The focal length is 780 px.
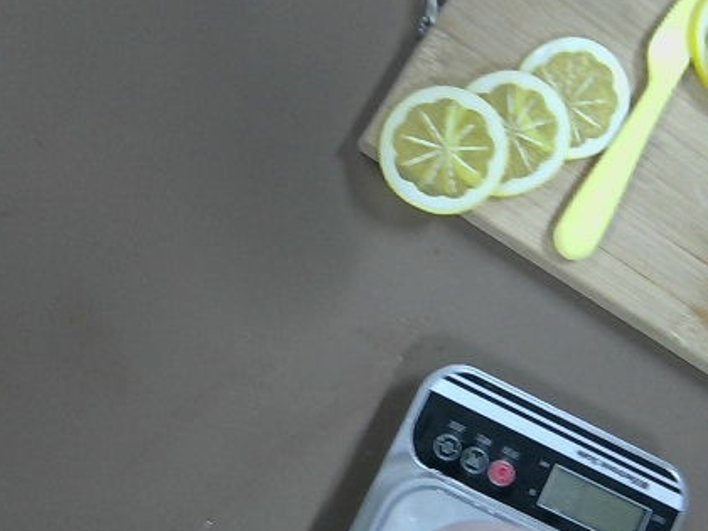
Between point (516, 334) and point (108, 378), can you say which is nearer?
point (108, 378)

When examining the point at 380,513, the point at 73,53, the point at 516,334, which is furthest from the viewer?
the point at 516,334

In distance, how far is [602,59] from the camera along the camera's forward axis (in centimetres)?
38.3

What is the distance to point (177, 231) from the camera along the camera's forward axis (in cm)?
36.1

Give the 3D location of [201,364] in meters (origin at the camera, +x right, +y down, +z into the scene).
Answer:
(-0.071, 0.046, 0.359)

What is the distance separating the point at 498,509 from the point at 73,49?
0.281 metres

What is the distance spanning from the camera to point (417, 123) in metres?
0.362

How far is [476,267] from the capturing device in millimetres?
387

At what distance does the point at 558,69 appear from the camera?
37.8 centimetres

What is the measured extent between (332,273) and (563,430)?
0.432ft

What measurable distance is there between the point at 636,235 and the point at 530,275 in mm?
53

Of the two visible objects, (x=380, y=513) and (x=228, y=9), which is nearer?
(x=380, y=513)

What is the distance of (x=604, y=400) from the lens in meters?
0.395

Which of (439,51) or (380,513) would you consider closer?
(380,513)

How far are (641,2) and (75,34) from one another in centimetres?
26.8

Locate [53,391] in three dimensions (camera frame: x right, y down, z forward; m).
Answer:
(-0.135, 0.057, 0.346)

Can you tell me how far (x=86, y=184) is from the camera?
355 mm

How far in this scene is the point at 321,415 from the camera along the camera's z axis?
36.8cm

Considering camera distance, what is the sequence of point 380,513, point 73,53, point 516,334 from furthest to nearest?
1. point 516,334
2. point 73,53
3. point 380,513

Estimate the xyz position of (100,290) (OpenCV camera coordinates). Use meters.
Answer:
(-0.115, 0.011, 0.353)

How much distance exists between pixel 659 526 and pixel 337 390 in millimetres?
169

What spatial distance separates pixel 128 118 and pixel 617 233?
0.776 feet

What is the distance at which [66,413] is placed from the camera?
34.7 centimetres
